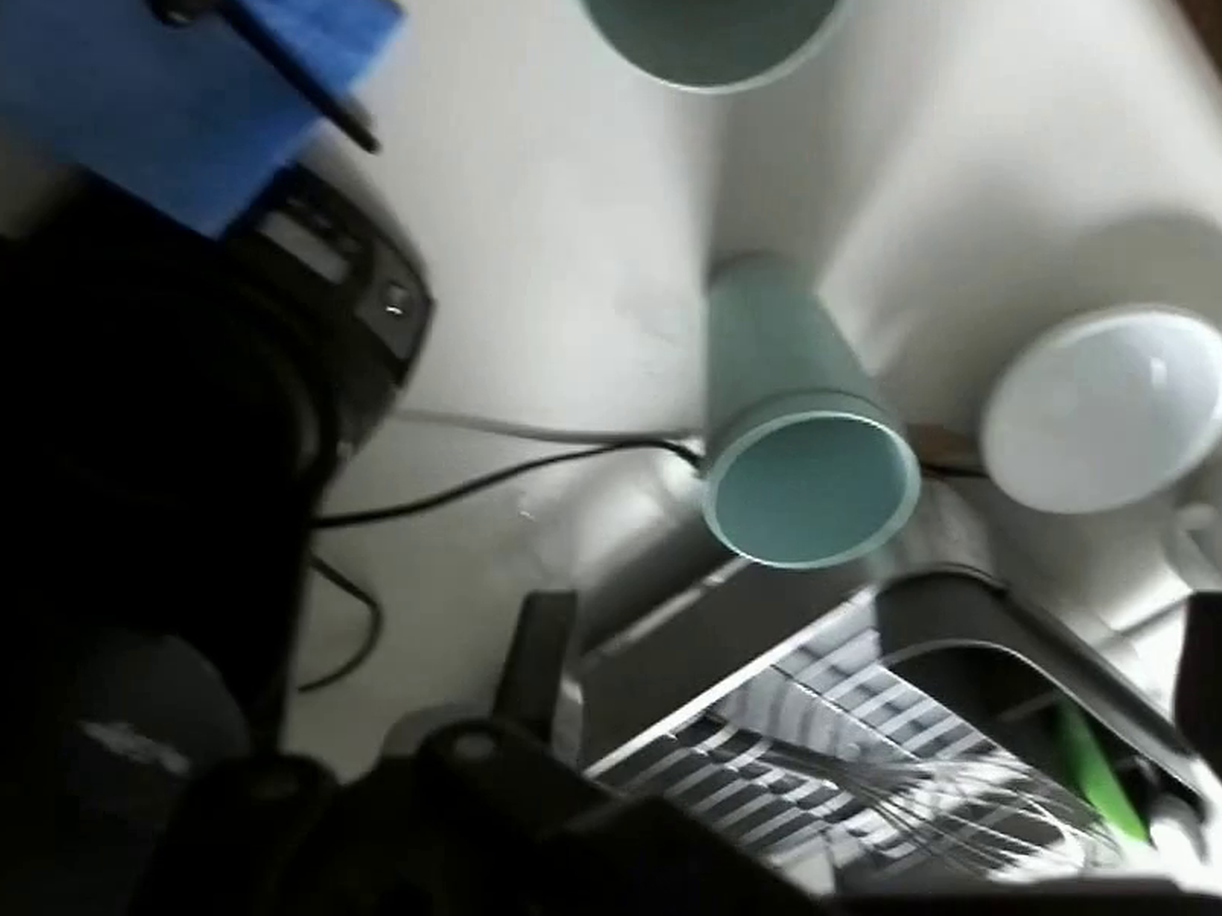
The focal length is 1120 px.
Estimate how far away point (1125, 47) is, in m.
0.488
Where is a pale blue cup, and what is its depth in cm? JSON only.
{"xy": [808, 455], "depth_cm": 50.1}
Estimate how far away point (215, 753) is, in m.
0.355
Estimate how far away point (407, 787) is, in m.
0.114
